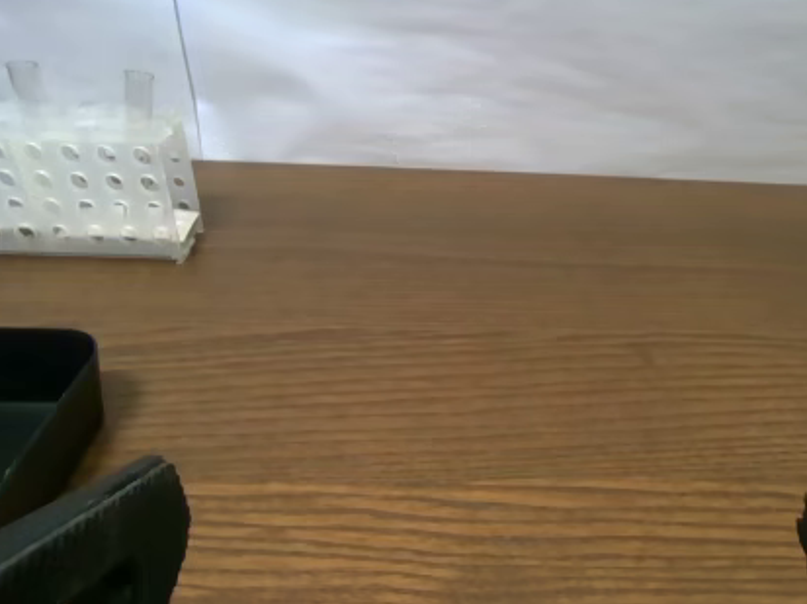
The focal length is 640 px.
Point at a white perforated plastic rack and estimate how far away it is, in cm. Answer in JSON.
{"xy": [10, 176], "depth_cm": 40.3}
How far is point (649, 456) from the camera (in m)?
0.331
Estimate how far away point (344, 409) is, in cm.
34.1
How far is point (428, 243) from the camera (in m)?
0.497
